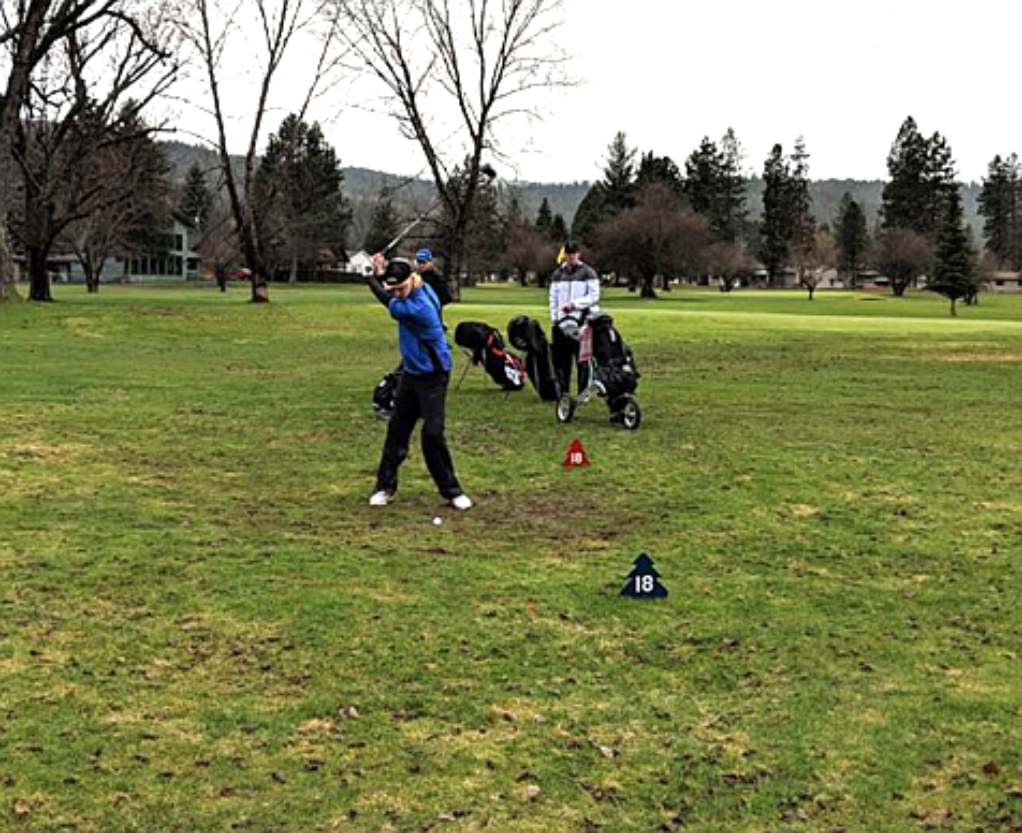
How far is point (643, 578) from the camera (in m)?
7.07
